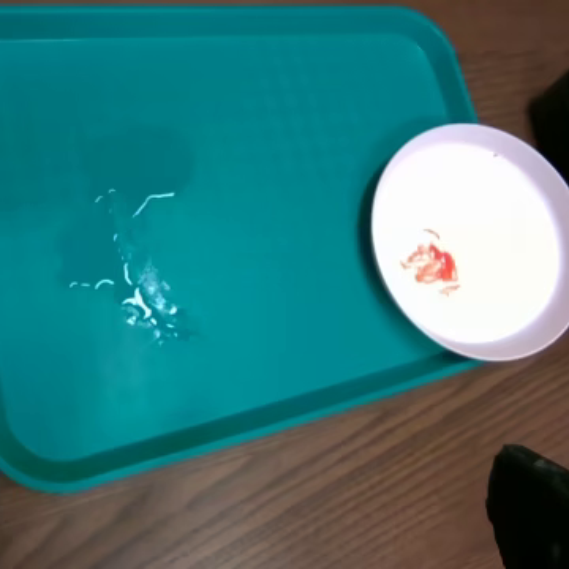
the turquoise tray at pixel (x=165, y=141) lateral position vs fingertips = Left: 53 millimeters
lateral correction for the round white plate at pixel (x=473, y=199) = Right
the round white plate at pixel (x=473, y=199) offset from fingertips along pointing direction = 338 millimeters
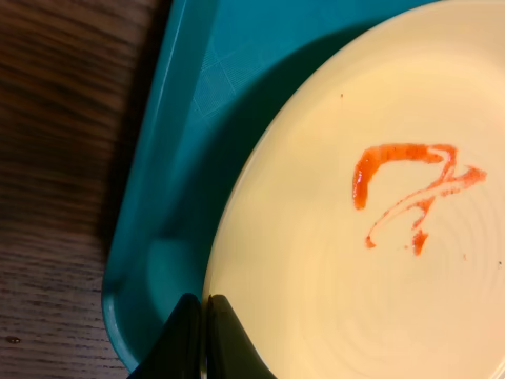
the turquoise tray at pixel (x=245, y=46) lateral position vs fingertips = Right: 14 millimeters
the turquoise tray offset from fingertips along pointing direction = 46 millimeters
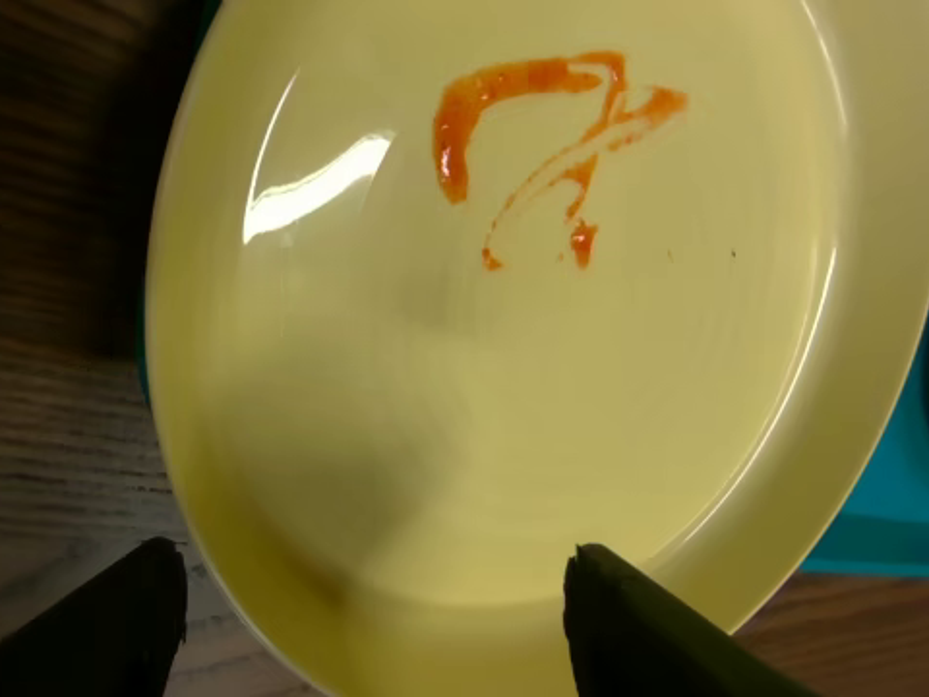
the yellow-green plate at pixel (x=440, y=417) lateral position vs fingertips = Right: 15 millimeters
the yellow-green plate offset from fingertips along pointing direction = 43 millimeters
